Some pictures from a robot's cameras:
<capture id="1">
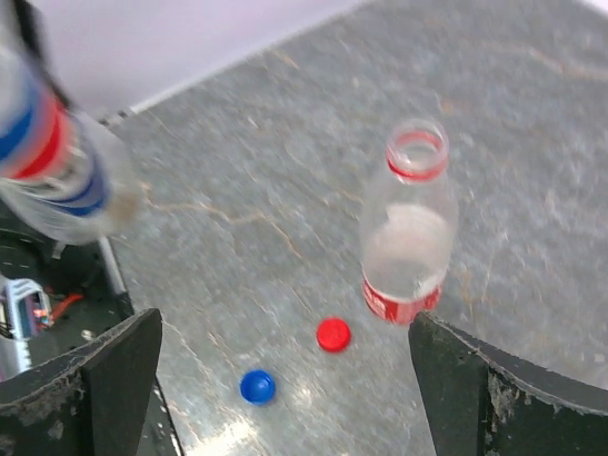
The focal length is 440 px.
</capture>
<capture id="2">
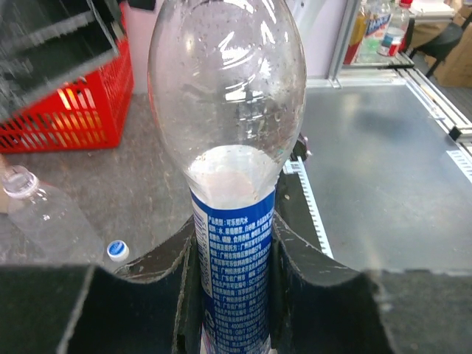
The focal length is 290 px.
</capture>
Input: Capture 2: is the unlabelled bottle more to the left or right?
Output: left
